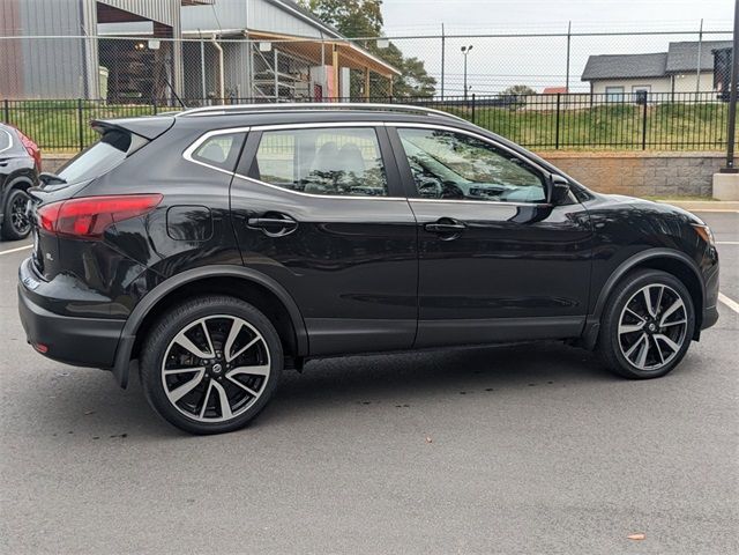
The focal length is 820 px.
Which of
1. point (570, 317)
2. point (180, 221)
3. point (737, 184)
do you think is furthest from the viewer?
point (737, 184)

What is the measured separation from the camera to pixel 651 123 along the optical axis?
19.9 meters

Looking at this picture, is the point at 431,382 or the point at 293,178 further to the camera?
the point at 431,382

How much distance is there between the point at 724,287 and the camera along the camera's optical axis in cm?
825

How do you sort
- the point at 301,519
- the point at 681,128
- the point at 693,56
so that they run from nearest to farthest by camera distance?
the point at 301,519 → the point at 681,128 → the point at 693,56

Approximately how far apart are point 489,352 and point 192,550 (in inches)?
132

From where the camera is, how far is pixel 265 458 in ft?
13.5

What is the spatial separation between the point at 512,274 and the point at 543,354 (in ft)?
4.36

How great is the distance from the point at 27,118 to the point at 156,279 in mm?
18288

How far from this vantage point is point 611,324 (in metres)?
5.15

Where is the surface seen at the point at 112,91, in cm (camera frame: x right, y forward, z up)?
(-709, 2248, 511)

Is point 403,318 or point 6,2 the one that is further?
point 6,2

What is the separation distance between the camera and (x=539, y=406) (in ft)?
16.0

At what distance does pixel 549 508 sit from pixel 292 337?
1.70 m

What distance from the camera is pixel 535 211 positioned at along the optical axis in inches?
195

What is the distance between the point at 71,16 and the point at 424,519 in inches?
886

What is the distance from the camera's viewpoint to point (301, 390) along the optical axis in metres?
5.23

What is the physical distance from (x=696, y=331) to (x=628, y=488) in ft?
6.73

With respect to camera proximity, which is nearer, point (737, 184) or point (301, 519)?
point (301, 519)

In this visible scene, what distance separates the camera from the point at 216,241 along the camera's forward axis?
14.0ft

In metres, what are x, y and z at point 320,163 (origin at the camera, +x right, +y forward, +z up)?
(-0.28, 4.62, 0.65)

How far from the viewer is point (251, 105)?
4.77 meters

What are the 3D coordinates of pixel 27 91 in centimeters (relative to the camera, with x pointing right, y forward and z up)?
(-925, 2203, 501)
